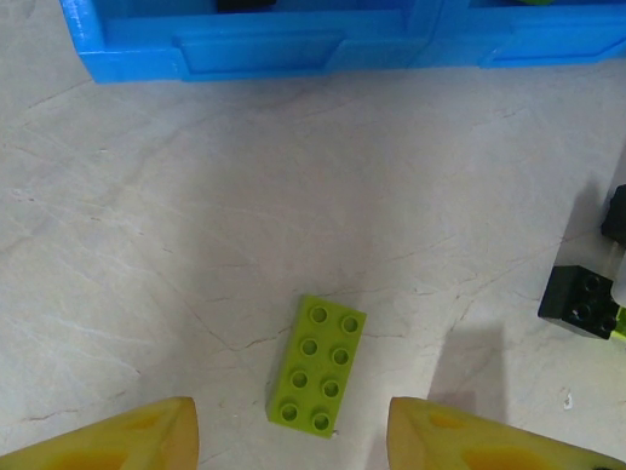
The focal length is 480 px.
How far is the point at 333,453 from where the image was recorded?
24.5 cm

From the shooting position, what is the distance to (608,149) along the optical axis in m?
0.29

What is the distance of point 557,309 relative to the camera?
262mm

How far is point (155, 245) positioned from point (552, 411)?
0.24m

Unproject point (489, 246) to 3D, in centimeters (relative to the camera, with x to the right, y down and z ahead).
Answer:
(9.9, 0.7, 27.3)

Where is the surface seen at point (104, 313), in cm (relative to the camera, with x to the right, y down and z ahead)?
(-10.4, 3.9, 23.0)

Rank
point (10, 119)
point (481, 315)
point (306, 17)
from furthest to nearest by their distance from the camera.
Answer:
point (481, 315), point (10, 119), point (306, 17)

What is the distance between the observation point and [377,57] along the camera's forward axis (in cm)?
22.7

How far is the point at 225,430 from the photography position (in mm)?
236

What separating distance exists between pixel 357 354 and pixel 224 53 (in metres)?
0.16

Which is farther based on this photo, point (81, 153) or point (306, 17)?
point (81, 153)

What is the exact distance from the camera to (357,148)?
26.3 centimetres

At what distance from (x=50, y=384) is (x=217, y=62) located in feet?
0.57

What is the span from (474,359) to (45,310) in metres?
0.23

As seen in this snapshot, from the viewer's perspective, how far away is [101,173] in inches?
9.28

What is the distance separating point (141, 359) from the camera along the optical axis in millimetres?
231

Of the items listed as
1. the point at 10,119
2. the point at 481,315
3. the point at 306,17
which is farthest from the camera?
the point at 481,315

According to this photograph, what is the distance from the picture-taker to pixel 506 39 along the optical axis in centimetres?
22.9

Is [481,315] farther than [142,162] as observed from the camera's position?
Yes

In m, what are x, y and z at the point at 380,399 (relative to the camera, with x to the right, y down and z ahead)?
(0.036, 0.087, 0.253)

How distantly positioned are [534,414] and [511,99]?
0.18 meters

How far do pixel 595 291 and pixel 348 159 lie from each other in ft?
0.49

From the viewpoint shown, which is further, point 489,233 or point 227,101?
point 489,233
